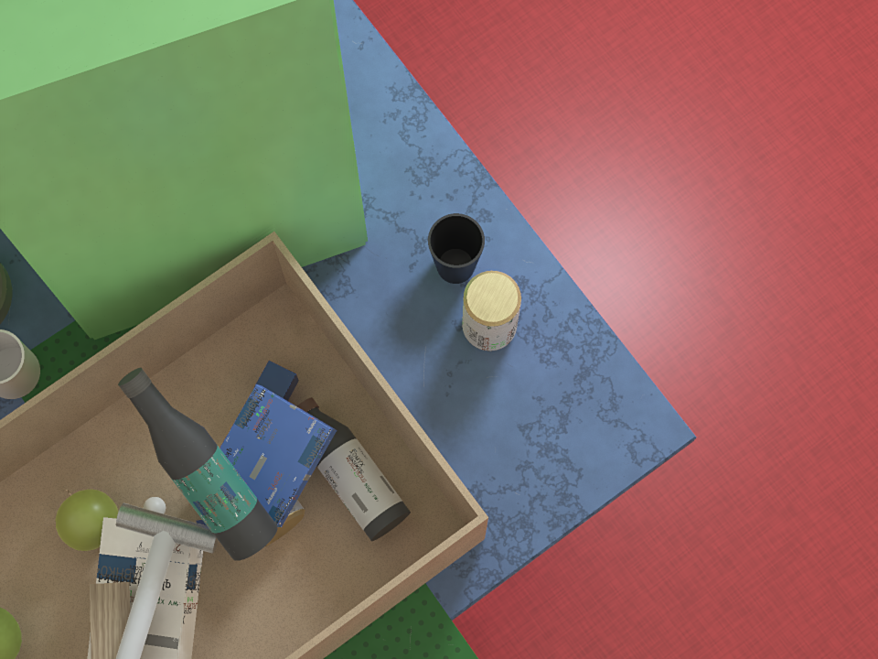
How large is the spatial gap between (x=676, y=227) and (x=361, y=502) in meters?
0.977

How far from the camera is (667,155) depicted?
2.690 m

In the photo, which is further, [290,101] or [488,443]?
[488,443]

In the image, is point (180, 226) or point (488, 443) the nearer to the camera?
point (180, 226)

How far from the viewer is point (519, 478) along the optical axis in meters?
1.946

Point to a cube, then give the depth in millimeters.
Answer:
[278, 380], 1937 millimeters

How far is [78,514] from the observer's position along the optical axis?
1861 mm

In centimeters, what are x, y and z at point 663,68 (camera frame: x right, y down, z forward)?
(37.2, -43.2, 273.0)

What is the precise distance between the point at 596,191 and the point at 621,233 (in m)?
0.081

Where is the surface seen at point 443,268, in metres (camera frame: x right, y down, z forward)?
(0.005, -0.071, 1.936)

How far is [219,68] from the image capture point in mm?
1423

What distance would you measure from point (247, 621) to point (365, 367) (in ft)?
1.096

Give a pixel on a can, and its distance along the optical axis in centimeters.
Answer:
[490, 310], 187.3 centimeters

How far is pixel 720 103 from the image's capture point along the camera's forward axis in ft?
8.902

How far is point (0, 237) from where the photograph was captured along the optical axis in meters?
2.025

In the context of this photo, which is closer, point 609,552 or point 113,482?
point 113,482

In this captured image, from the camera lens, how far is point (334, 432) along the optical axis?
6.068 feet

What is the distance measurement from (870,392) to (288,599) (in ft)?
3.640

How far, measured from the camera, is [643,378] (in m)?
1.977
